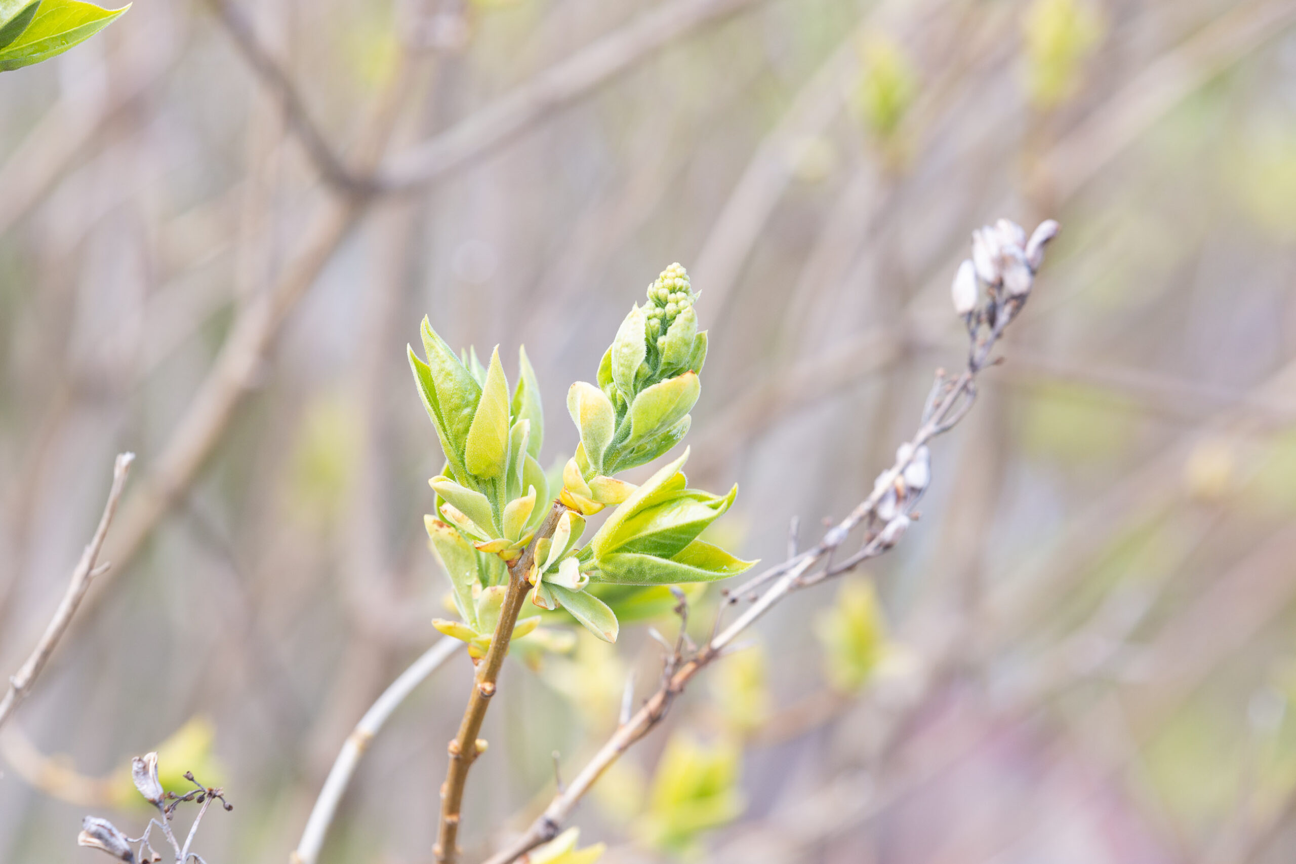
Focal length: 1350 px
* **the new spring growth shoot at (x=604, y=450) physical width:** 6.6 centimetres
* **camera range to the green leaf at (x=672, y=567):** 23.7 centimetres
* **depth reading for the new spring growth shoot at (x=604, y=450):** 24.3 centimetres
